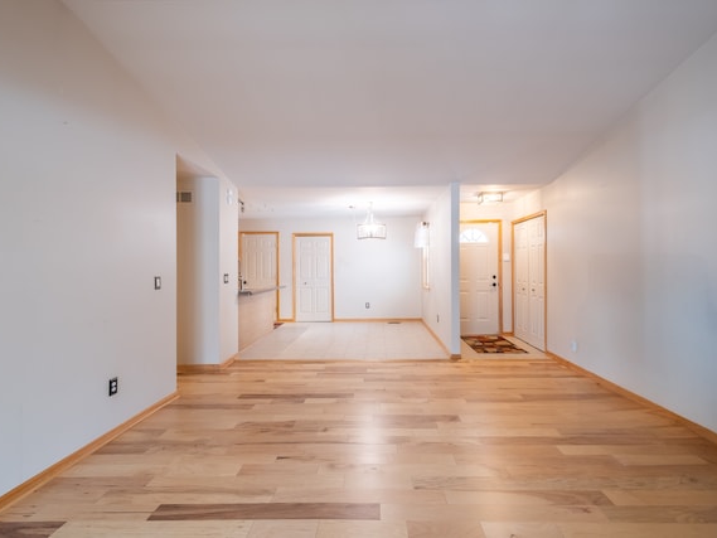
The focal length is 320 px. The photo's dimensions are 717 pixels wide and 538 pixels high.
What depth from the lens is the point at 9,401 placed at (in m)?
1.75

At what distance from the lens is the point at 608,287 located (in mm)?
3278

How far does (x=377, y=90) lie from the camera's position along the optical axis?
277 cm

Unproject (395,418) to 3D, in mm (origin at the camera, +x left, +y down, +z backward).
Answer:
(-301, 1219, -2623)

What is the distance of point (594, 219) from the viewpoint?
350 centimetres

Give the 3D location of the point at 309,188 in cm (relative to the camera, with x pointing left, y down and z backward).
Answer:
(70, -117, -468)

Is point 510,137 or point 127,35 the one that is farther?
point 510,137

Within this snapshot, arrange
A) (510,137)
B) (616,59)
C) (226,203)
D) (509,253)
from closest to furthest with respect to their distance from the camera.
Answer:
(616,59)
(510,137)
(226,203)
(509,253)

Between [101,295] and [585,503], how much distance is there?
3253 millimetres

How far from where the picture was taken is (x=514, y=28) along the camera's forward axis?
87.4 inches

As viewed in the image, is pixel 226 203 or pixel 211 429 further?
pixel 226 203

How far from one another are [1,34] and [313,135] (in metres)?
2.15

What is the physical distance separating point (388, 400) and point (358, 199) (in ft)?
12.0

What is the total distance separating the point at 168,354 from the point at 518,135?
4152mm

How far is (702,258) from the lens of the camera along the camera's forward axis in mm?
2310

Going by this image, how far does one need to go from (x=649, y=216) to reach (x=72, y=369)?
15.0 feet

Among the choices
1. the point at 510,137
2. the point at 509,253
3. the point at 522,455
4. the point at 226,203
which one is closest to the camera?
the point at 522,455

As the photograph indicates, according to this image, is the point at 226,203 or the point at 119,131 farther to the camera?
the point at 226,203

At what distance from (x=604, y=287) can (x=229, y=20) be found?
4088 mm

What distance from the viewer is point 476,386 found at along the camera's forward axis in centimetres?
335

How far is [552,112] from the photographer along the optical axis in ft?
9.90

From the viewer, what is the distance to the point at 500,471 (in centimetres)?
191

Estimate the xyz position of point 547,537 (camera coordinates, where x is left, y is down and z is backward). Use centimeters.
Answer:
(-86, 121, -144)
